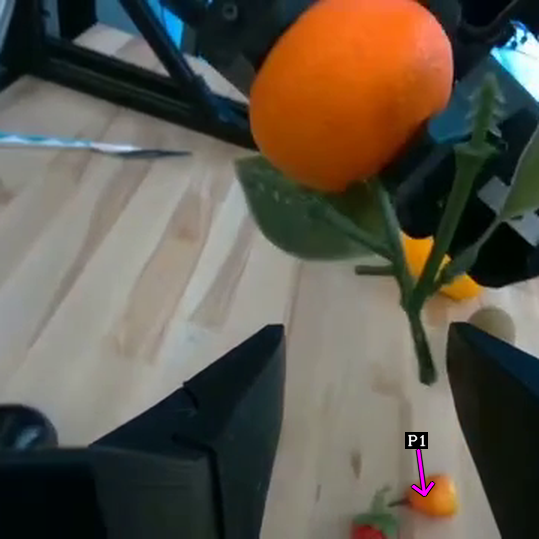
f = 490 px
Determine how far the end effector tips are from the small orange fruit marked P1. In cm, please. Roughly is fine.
30 centimetres
